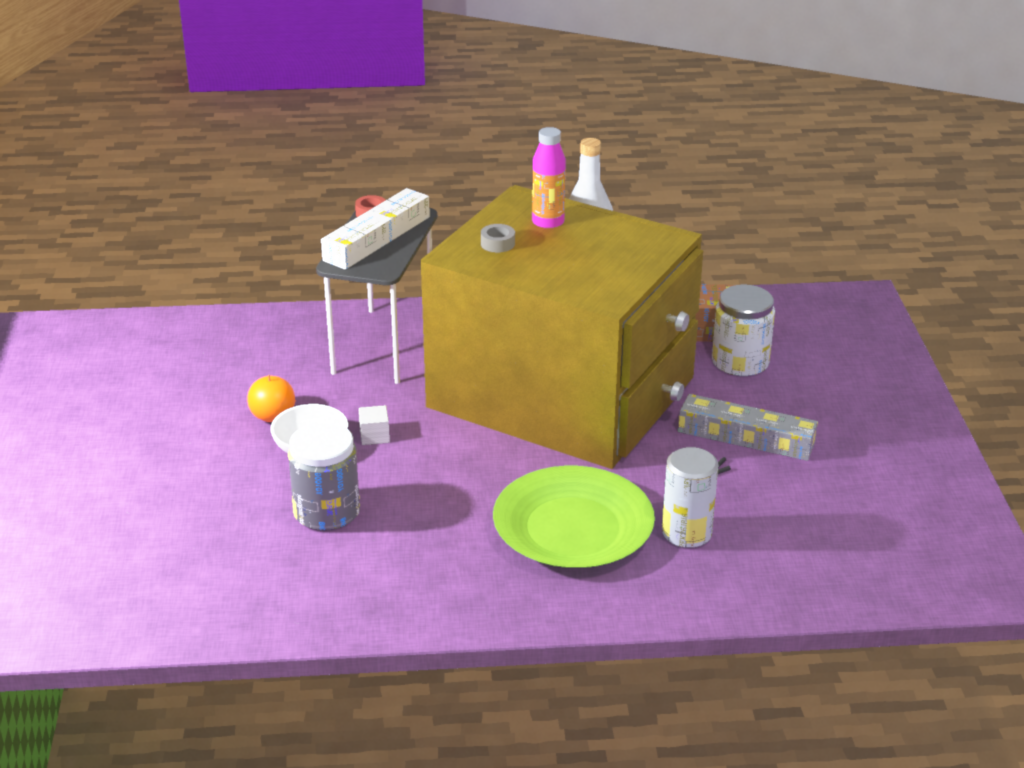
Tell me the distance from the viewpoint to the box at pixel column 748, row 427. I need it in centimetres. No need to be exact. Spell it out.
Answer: Two hundred thirty-one centimetres.
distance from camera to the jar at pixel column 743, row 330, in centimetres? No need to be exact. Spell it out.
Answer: Two hundred forty-three centimetres.
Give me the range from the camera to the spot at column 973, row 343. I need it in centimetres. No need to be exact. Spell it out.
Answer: Four hundred eleven centimetres.
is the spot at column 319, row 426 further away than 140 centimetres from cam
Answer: Yes.
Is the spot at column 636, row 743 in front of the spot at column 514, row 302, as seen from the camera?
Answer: No.
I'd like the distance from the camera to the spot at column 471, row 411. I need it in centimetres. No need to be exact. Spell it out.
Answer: Two hundred thirty-seven centimetres.
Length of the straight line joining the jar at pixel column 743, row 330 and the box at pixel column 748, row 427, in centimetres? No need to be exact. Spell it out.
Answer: Eighteen centimetres.
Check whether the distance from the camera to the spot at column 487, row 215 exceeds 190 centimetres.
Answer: Yes.
